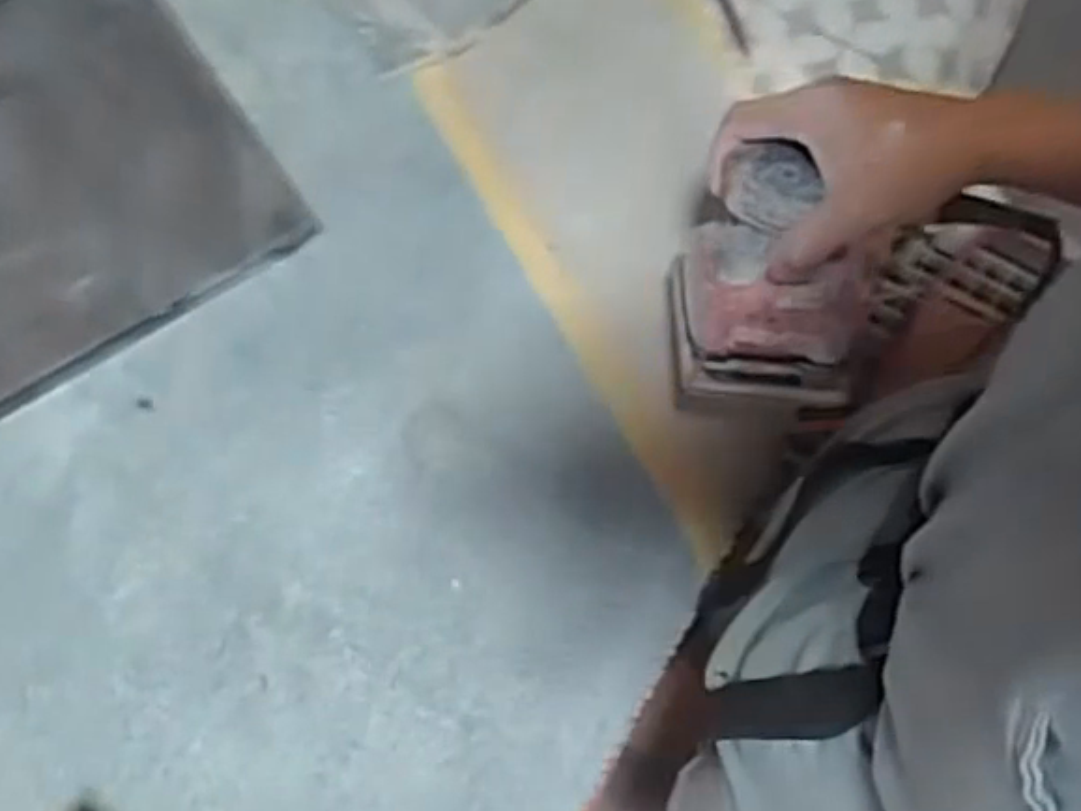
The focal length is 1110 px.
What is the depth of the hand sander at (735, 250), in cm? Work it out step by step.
Edges: (772, 140), (772, 404)
Real size ≈ 15.1 cm
Size in the image = 404 - 140 = 264 px
Depth = focal length · real size / size in the image = 1110 · 15.1 / 264 = 63.5 cm
